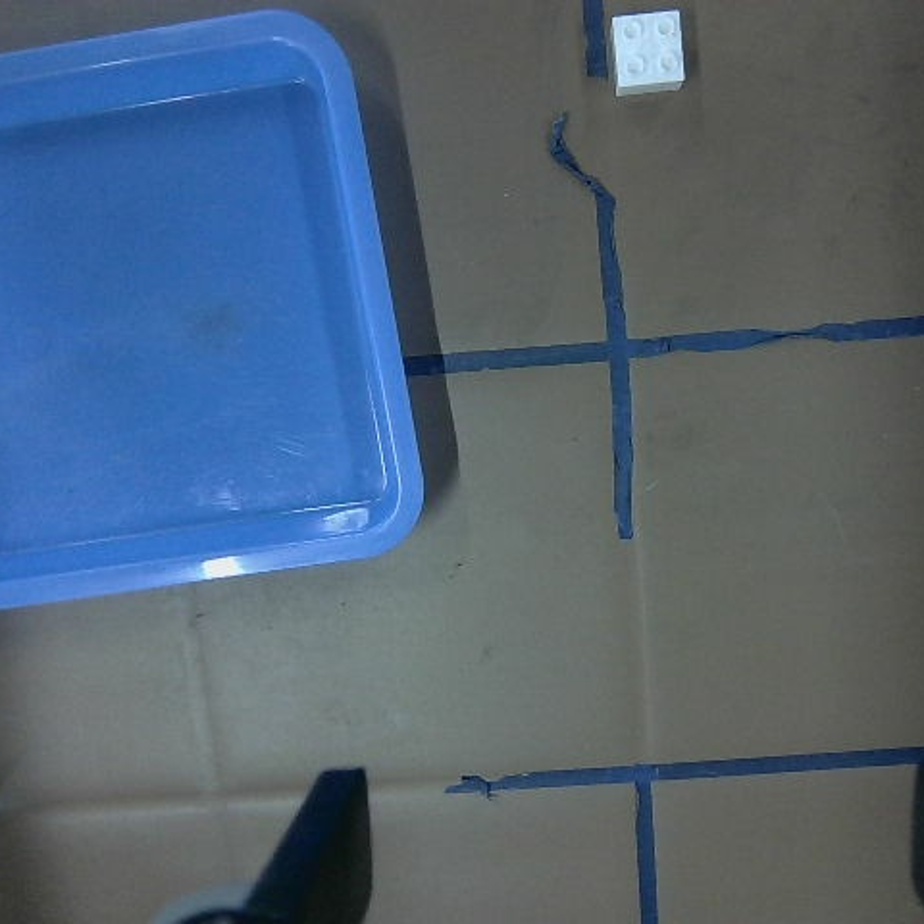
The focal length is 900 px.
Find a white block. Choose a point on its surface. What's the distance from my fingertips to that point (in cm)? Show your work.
Where the fingertips would meet: at (635, 784), depth ≈ 16.0 cm
White block: at (649, 62), depth ≈ 42.1 cm
Ahead = object depth - fingertip depth = 42.1 - 16.0 = 26.1 cm
Right of the fingertips ≈ 2.6 cm
Down from the fingertips ≈ -24.5 cm
Straight-line distance = √(ahead² + right² + down²) = √(26.1² + 2.6² + (-24.5)²) = 35.9 cm
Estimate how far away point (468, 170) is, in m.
0.450
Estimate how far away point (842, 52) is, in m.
0.438
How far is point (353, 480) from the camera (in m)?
0.478
